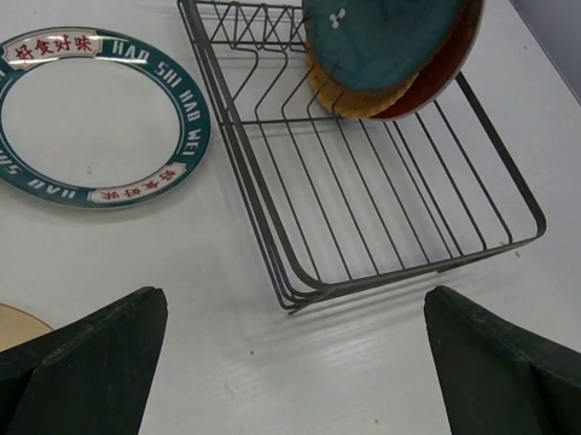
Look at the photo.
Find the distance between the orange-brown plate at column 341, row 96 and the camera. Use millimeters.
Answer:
509 millimeters, roughly.
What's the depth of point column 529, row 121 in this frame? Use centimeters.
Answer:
Depth: 66.2 centimeters.
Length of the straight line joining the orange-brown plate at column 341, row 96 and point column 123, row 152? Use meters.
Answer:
approx 0.229 meters
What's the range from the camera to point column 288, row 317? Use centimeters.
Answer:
It's about 40.7 centimeters away.
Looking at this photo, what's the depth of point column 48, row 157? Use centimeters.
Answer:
Looks like 40.7 centimeters.
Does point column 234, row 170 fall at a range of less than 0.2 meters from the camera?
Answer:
No.
